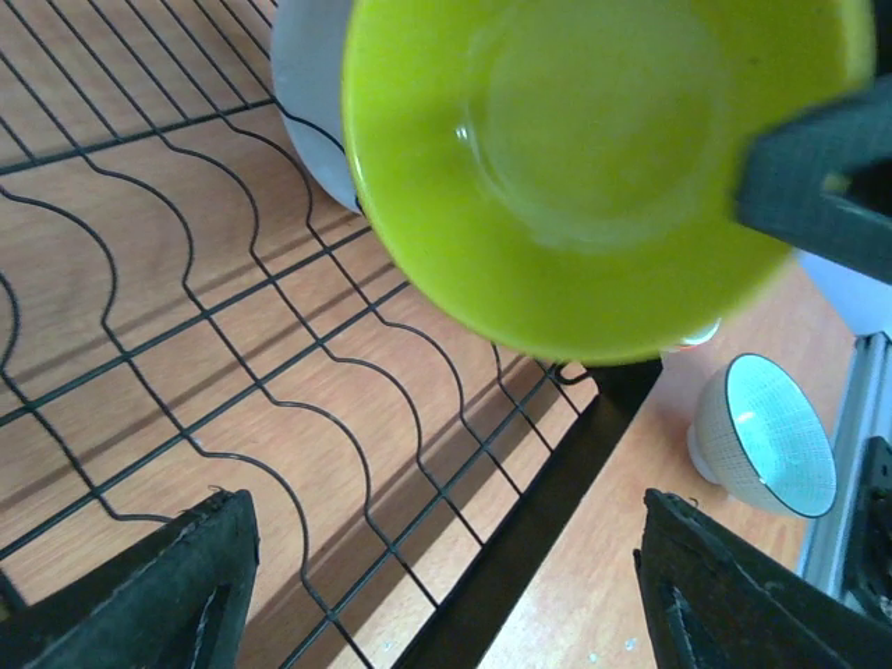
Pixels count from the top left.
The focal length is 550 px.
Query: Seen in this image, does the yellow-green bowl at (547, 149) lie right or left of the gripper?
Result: right
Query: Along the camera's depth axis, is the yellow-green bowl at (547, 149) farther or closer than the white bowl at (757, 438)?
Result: closer
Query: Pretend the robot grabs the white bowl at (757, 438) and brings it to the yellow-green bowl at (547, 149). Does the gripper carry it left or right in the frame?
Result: left
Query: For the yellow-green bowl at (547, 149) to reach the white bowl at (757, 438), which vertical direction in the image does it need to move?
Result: down
